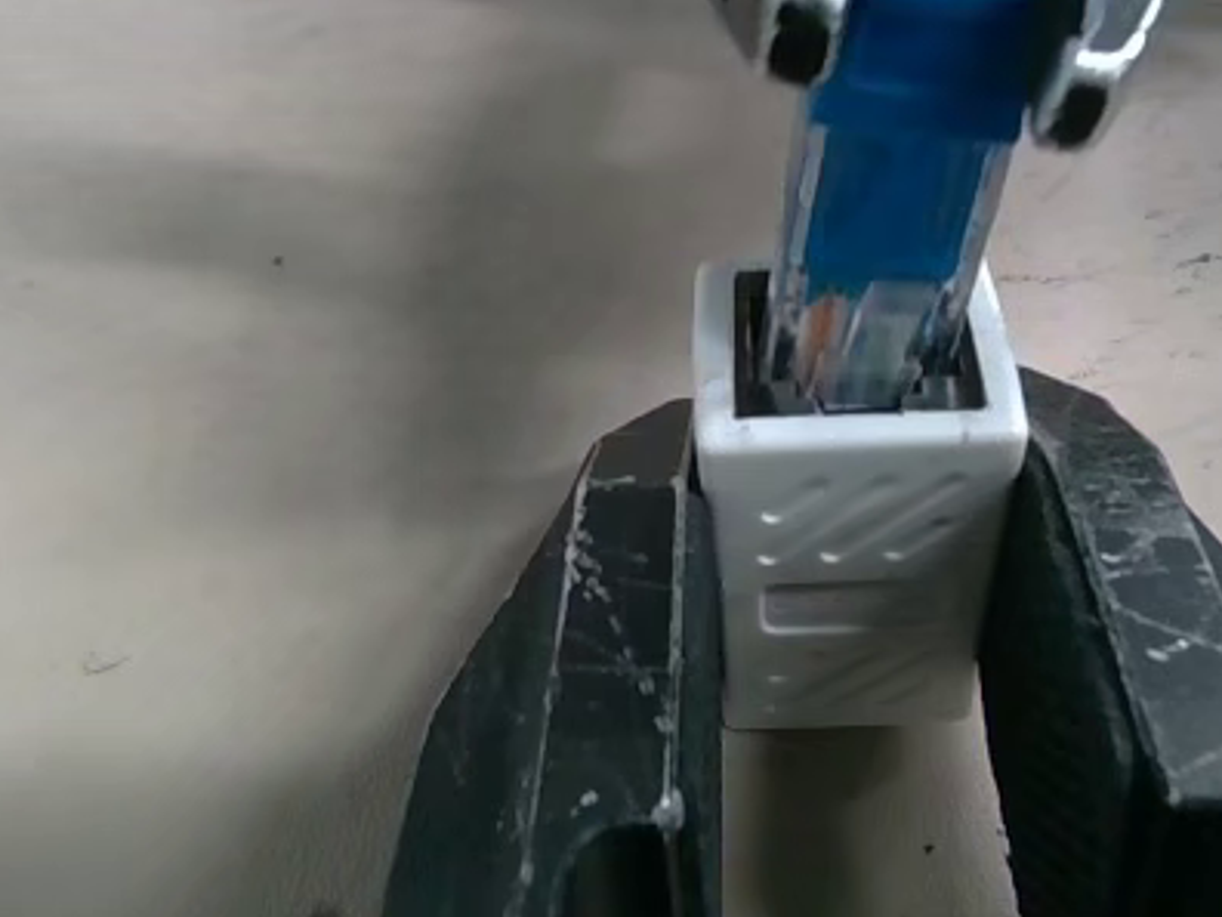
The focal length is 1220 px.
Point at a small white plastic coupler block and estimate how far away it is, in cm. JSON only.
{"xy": [859, 523], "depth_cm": 7.8}
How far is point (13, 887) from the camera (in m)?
0.077
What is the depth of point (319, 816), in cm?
8.2
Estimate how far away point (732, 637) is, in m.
0.083
